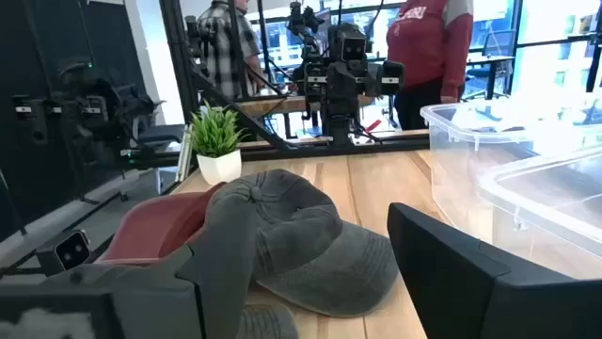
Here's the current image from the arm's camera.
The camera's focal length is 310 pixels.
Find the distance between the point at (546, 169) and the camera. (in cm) 23.2
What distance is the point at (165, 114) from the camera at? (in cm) 336.0
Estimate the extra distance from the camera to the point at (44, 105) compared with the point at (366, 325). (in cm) 33.7
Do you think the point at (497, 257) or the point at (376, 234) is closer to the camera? point at (497, 257)
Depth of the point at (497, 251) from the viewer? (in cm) 6.9
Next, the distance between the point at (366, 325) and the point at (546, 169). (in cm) 20.3
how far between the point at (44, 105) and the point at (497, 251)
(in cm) 81.4
